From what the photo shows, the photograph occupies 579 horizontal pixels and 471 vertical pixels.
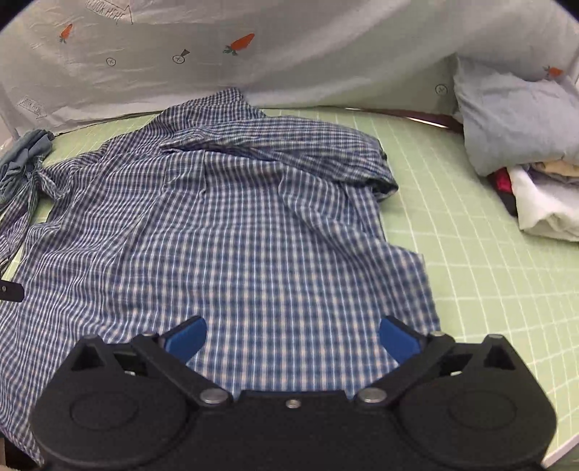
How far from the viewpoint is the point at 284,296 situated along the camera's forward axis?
26.3 centimetres

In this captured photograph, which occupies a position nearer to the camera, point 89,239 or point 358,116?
point 89,239

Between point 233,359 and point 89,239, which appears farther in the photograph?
point 89,239

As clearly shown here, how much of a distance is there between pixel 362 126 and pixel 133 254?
1.547 feet

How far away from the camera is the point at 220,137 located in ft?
1.154

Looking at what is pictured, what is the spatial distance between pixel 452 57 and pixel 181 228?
23.38 inches

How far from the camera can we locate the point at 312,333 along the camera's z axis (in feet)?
0.795

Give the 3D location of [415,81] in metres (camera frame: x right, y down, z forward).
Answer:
(0.258, -0.360, 0.454)

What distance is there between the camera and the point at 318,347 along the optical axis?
23.4 centimetres

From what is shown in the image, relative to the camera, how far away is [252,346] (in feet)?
0.758

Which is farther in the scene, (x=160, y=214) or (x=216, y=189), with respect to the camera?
(x=216, y=189)

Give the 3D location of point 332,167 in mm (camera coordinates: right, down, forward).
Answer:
(48, -108, 339)

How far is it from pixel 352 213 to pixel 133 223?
0.904ft

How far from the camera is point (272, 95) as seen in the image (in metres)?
0.509

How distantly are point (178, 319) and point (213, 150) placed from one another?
9.61 inches

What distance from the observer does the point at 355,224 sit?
12.57 inches

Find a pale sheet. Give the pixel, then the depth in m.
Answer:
[326, 47], 0.404 m

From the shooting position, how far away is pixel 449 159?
453 millimetres
